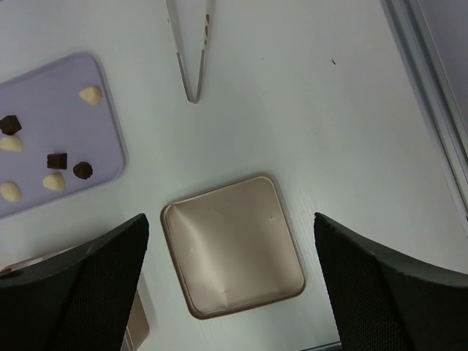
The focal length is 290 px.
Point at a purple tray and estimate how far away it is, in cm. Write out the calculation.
Position in the image: (66, 124)
Opposite edges: (26, 73), (67, 195)
Size in the image = sqrt((67 - 26)**2 + (195 - 73)**2) = 129 px
Actual size ~ 21.9 cm
Depth = focal length * actual size / size in the image = 290 * 21.9 / 129 = 49.2 cm
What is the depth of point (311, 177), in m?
0.42
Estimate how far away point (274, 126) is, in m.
0.43
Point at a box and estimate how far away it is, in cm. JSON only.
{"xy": [140, 322], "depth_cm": 43.9}
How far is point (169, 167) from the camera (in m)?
0.45
